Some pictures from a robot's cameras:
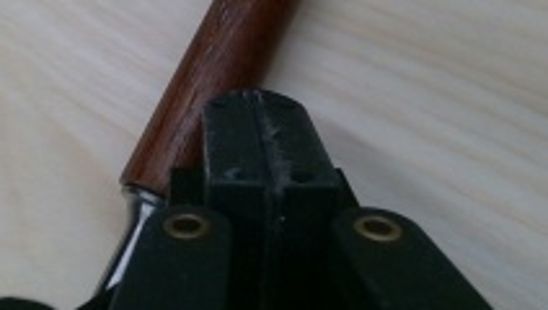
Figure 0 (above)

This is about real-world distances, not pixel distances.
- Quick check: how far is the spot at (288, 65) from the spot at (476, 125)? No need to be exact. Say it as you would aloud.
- Forty-three millimetres.
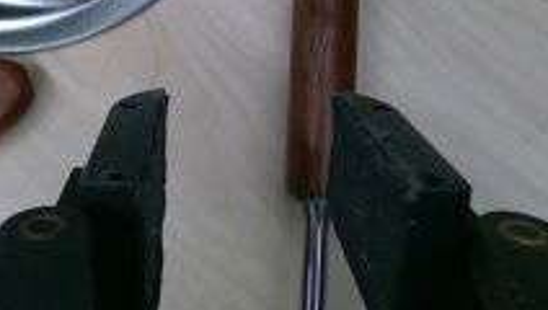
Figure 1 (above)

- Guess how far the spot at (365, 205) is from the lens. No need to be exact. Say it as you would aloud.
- Eighty-eight millimetres.
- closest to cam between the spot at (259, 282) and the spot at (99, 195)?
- The spot at (99, 195).
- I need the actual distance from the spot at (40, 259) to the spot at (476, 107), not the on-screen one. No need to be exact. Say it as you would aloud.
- One hundred thirty-nine millimetres.
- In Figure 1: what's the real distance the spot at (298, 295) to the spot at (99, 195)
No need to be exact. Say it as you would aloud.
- One hundred two millimetres.
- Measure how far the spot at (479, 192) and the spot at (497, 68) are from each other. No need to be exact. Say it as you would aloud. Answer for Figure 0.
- Thirty millimetres.
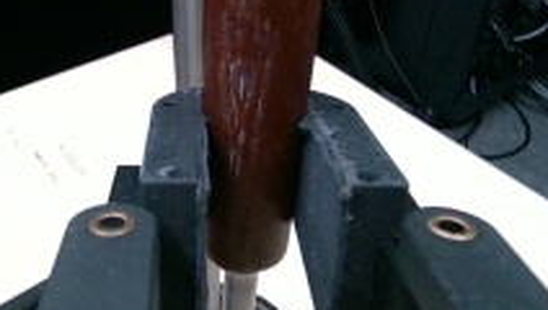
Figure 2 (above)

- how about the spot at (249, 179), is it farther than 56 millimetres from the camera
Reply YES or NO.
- YES.
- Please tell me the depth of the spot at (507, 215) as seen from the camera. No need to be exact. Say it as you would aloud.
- Five hundred eight millimetres.
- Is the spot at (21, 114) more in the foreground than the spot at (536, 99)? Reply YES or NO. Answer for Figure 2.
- YES.
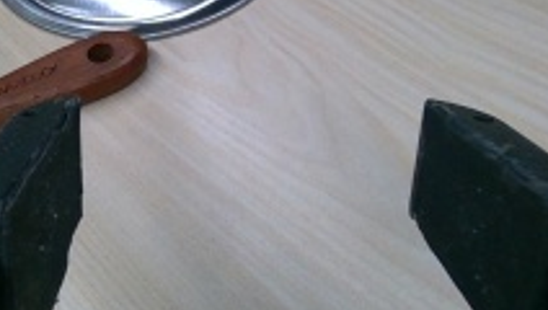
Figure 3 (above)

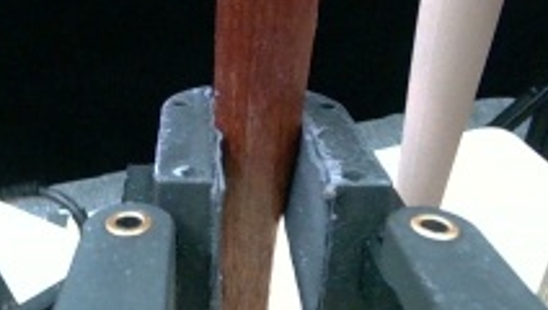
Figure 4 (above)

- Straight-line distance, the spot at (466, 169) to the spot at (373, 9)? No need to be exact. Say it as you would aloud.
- Seven hundred sixty-nine millimetres.
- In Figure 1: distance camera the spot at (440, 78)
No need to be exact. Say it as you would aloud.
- One hundred sixty-nine millimetres.
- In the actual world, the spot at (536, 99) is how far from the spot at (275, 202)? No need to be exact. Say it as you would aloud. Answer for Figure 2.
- One thousand nine hundred twenty-four millimetres.
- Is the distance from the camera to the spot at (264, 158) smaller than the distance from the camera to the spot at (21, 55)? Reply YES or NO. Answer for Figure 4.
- YES.
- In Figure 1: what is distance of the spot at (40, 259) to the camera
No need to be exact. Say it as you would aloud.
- Sixty-one millimetres.
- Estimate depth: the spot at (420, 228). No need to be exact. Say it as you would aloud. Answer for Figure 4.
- Seventy-four millimetres.
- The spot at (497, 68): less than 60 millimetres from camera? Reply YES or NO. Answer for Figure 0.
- NO.
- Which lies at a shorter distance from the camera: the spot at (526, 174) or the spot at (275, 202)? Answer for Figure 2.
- The spot at (275, 202).
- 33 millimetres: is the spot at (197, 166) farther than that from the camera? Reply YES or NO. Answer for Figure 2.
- YES.
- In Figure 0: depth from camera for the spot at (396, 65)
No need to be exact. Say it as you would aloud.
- One hundred thirty-five millimetres.
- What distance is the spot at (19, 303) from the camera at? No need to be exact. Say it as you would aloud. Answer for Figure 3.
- Sixty-six millimetres.
